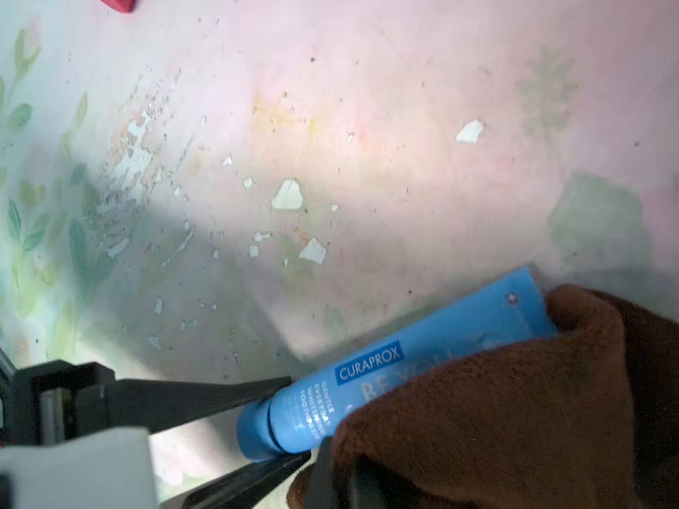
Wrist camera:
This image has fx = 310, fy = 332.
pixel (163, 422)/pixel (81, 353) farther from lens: pixel (81, 353)
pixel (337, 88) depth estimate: 18 cm
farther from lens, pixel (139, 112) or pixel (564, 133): pixel (139, 112)
